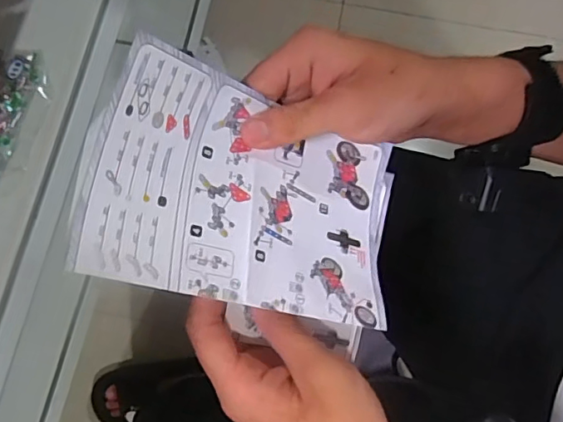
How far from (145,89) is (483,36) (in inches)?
47.91

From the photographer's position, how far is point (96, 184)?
0.24 metres

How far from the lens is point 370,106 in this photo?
0.28m

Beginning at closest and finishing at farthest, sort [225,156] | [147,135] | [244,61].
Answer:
[147,135]
[225,156]
[244,61]

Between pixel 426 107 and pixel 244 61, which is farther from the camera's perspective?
pixel 244 61

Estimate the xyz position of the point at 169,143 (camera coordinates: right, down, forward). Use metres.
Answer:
(-0.056, -0.034, 0.261)

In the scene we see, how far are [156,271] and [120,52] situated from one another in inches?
35.35

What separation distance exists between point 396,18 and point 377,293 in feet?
3.62

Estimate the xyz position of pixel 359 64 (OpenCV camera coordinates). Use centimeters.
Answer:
(4.0, -7.6, 27.8)

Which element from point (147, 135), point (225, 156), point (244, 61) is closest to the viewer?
point (147, 135)

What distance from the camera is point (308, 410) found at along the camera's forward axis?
25.8cm

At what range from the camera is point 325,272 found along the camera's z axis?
29.0 centimetres

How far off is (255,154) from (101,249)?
0.10 metres

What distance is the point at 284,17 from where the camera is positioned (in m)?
1.25

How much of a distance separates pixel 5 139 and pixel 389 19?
3.076 ft

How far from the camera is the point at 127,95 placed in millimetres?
243

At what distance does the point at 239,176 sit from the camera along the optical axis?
11.07 inches

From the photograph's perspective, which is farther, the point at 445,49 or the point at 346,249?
the point at 445,49

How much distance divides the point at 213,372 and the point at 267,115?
5.38 inches

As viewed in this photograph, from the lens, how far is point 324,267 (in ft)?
0.96

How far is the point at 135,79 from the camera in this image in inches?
9.58

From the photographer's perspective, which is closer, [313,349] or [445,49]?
[313,349]

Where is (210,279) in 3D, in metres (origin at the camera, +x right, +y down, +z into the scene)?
(-0.034, 0.033, 0.251)
